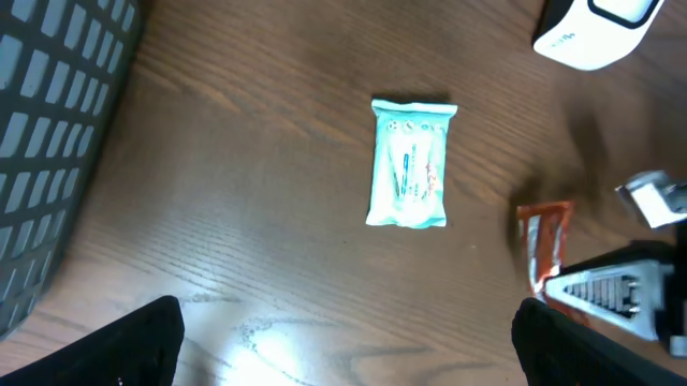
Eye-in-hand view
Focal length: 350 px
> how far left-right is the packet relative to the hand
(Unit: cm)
Right by 19.0 centimetres.
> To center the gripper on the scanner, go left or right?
Right.
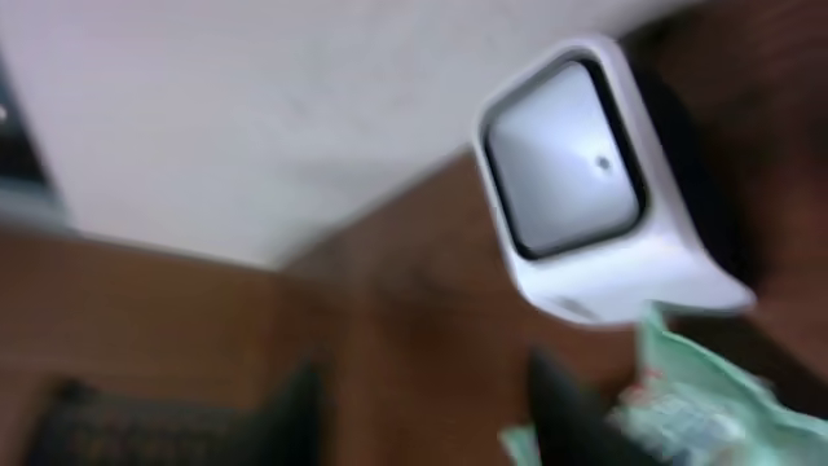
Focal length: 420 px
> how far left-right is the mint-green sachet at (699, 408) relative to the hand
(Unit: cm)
Right by 11.5 centimetres.
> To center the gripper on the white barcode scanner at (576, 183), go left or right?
Right.
